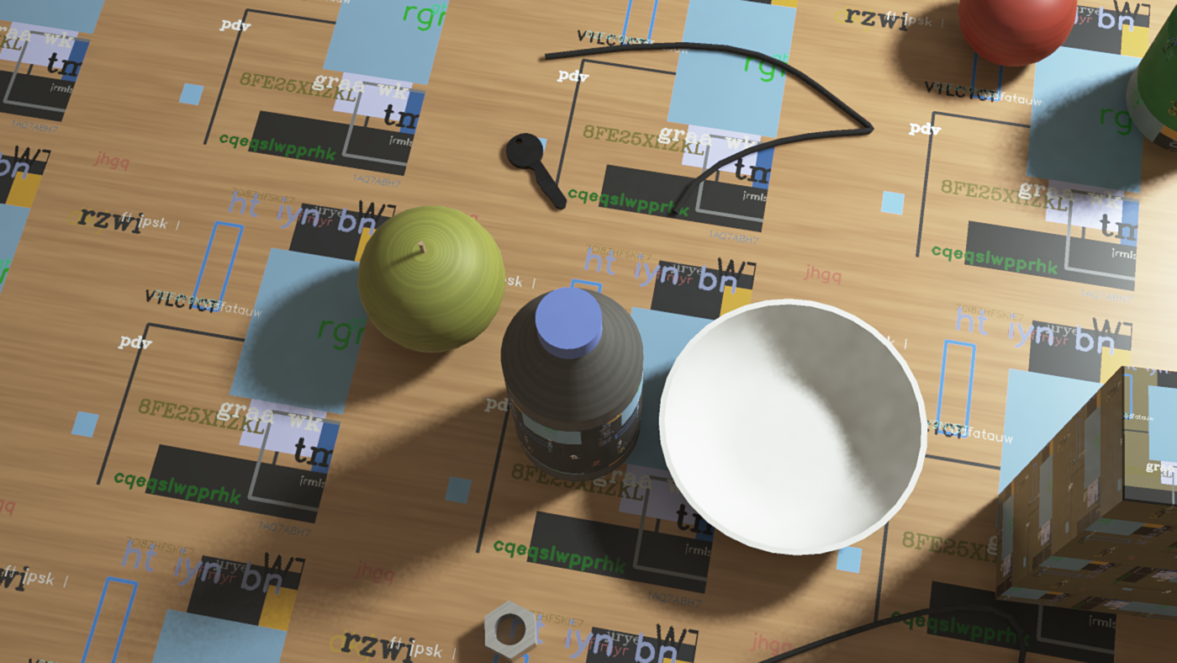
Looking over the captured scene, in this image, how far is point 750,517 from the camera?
76.3 centimetres

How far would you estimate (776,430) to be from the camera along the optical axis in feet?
2.59

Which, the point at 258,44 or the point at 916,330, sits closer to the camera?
the point at 916,330

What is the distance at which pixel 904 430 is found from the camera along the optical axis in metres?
0.77

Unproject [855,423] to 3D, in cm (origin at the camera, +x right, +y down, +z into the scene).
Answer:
(14.5, 5.0, 78.7)

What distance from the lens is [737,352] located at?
792 mm

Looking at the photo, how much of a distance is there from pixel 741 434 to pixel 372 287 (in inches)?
8.40

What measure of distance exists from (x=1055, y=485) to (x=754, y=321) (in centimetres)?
18.9

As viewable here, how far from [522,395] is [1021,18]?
0.37 metres

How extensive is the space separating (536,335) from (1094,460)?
250 millimetres

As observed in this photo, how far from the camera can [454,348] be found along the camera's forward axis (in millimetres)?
788

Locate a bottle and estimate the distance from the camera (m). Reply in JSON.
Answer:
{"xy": [574, 382], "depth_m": 0.672}

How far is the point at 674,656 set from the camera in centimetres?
75.0

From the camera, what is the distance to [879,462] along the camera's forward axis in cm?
77.1

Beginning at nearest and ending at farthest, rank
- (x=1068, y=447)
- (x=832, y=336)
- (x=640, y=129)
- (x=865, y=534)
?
(x=1068, y=447)
(x=865, y=534)
(x=832, y=336)
(x=640, y=129)

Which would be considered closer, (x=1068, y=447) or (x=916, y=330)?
(x=1068, y=447)

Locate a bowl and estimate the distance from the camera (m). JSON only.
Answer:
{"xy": [793, 426], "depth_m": 0.789}

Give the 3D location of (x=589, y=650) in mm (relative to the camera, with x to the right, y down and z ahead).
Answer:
(1, 165, 752)

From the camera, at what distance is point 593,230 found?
83.8 cm
